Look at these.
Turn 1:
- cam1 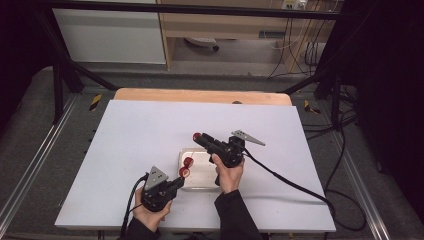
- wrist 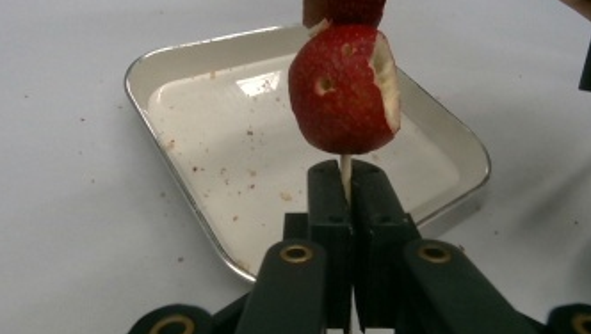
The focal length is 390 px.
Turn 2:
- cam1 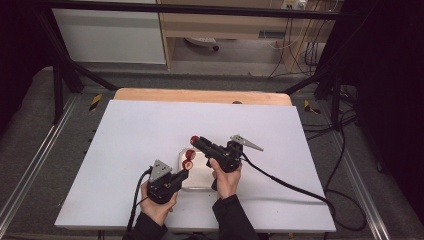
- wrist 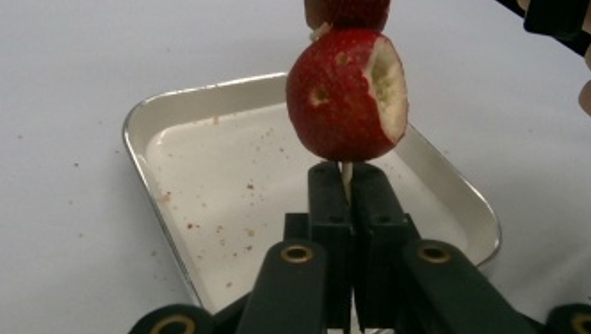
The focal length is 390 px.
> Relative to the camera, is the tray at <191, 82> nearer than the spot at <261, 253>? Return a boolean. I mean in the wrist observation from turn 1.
false
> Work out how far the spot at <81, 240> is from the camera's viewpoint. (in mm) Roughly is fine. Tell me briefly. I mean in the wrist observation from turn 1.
It's about 150 mm away.
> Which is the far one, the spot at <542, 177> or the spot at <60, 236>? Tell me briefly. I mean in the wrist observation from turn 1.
I'd go with the spot at <542, 177>.
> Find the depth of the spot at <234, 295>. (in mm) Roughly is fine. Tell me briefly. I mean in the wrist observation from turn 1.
About 146 mm from the camera.
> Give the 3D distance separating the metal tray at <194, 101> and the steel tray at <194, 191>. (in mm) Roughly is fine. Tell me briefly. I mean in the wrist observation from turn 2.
Around 54 mm, point to point.
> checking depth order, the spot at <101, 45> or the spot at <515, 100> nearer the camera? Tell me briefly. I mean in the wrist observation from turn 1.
The spot at <101, 45>, it seems.
